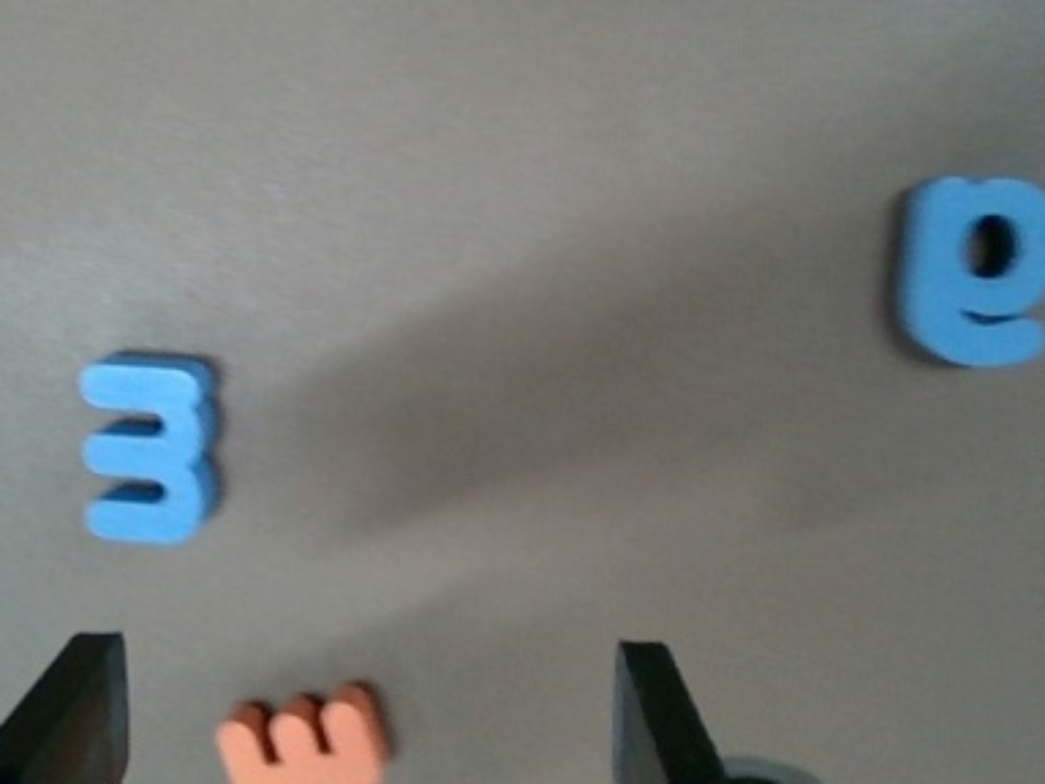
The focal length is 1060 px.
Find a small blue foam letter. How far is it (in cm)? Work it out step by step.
Position in the image: (986, 243)
Opposite edges: (972, 366), (990, 182)
Size in the image = sqrt((990 - 972)^2 + (366 - 182)^2) = 185 px
Actual size ≈ 3.2 cm
Depth = focal length * actual size / size in the image = 1060 * 3.2 / 185 = 18.3 cm
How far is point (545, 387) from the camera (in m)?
0.203
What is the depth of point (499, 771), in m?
0.220
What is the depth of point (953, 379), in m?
0.195
